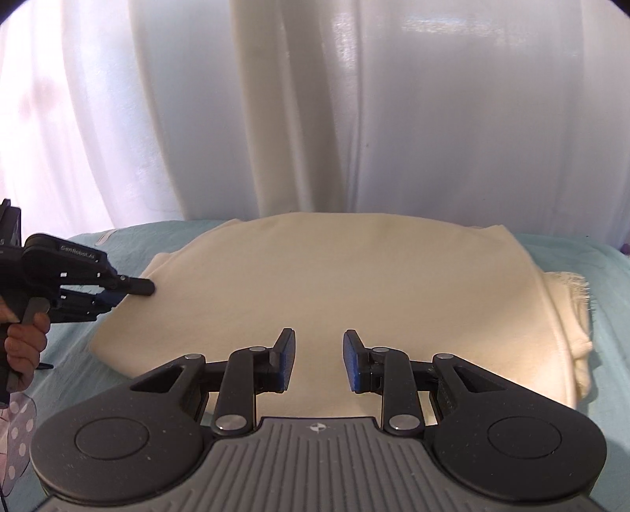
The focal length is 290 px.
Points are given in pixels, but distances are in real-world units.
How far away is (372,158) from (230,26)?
0.272m

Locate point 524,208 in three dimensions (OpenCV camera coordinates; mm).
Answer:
(330, -88, 366)

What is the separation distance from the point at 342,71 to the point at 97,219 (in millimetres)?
600

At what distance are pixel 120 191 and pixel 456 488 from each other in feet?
2.119

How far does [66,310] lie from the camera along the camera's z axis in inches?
9.30

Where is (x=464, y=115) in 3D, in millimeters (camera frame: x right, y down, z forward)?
(206, -201, 322)

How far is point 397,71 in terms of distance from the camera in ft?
1.021

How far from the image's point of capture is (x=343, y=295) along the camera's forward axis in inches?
9.37

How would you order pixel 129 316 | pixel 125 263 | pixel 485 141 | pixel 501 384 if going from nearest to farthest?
pixel 501 384, pixel 129 316, pixel 485 141, pixel 125 263

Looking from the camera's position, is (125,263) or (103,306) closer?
(103,306)

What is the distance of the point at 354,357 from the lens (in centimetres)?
9.9

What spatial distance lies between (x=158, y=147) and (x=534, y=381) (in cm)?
57.0

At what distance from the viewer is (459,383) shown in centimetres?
6.7

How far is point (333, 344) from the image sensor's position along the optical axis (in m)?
0.199

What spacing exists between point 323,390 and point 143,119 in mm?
481

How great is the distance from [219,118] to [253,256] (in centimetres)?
22.9

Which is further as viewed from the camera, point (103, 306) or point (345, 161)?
point (345, 161)

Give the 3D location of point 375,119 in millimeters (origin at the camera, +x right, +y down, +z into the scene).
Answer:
(86, -197, 359)

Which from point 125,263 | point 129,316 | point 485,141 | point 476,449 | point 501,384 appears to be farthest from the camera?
point 125,263

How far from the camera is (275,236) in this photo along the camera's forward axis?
34.2 cm

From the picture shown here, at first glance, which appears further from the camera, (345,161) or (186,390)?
(345,161)

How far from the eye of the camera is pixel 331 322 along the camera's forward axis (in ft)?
0.709

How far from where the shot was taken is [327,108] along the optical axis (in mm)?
362
